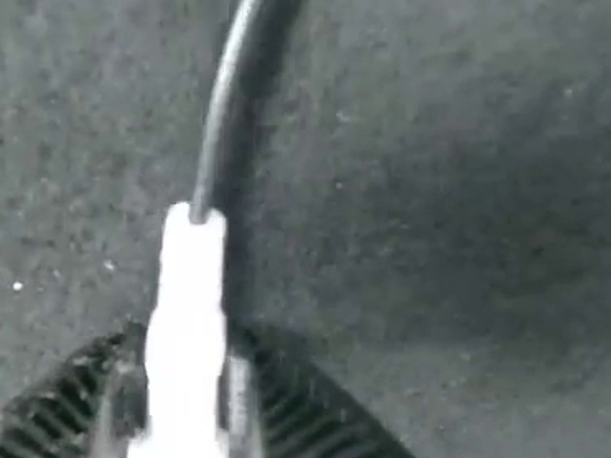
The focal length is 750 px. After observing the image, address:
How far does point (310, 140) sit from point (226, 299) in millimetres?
30

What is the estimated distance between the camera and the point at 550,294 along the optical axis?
121mm

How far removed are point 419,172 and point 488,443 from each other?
5.8cm

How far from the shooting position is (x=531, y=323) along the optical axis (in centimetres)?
12.4

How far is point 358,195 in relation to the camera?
4.33 inches

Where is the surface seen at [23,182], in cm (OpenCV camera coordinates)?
(-4.1, -0.7, 10.7)

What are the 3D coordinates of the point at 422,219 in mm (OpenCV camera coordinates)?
(17, -1, 113)

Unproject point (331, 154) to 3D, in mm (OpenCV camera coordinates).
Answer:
(4, -10, 106)

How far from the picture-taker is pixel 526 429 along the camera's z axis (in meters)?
0.137

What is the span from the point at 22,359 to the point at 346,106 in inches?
2.77

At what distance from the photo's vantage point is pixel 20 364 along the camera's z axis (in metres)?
0.125

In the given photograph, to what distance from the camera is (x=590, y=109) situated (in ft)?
0.342

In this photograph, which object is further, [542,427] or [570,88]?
[542,427]

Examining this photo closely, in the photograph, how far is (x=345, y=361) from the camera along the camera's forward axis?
0.127 m

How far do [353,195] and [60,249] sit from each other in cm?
4.6

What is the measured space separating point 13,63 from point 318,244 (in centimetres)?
5.1

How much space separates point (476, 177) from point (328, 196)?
0.068ft

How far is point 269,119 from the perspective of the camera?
4.06 inches

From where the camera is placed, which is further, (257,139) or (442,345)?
(442,345)

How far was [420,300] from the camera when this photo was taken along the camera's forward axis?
0.121 m
